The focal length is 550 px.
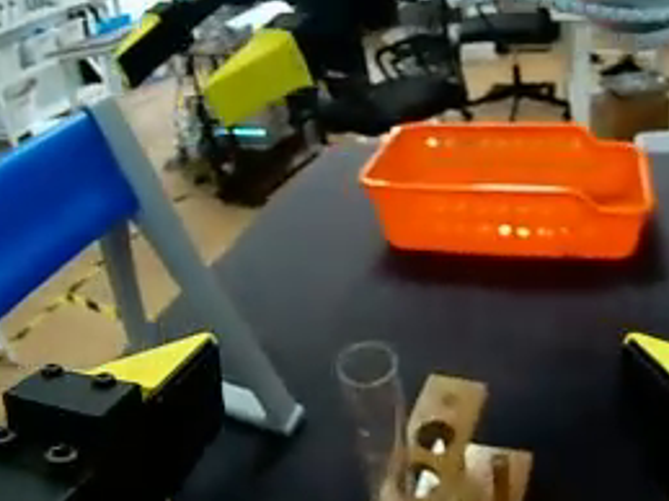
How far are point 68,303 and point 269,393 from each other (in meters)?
1.886

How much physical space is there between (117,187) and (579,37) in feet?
5.707

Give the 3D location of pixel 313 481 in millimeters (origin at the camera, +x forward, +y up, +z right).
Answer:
(381, -172, -20)

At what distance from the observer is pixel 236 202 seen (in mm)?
2480

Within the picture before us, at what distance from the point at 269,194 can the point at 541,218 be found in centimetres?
205.1

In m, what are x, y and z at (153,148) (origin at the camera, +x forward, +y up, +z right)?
(3.282, 0.595, -1.146)

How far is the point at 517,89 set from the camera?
2567 mm

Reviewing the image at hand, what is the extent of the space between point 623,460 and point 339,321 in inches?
11.29

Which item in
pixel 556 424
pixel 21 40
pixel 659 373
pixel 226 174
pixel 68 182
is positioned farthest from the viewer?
pixel 21 40

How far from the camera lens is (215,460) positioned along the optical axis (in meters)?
0.411

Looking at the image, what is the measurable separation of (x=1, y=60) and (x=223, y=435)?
173.17 inches

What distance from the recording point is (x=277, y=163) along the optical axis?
268.8 cm

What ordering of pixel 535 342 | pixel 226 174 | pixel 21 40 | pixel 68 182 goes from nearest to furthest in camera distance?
pixel 68 182 → pixel 535 342 → pixel 226 174 → pixel 21 40

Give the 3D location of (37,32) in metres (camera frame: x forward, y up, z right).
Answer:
(3.858, 1.656, -2.564)

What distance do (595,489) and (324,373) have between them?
244 millimetres

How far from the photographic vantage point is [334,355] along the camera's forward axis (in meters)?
0.488

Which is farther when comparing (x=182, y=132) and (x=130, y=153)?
(x=182, y=132)

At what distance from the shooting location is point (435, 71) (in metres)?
1.868

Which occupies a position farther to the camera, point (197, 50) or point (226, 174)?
point (226, 174)

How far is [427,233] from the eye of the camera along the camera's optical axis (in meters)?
0.570

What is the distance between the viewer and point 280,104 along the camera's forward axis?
2.750 meters

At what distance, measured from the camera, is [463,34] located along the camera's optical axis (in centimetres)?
236.3

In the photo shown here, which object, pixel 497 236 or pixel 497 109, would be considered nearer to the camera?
pixel 497 236
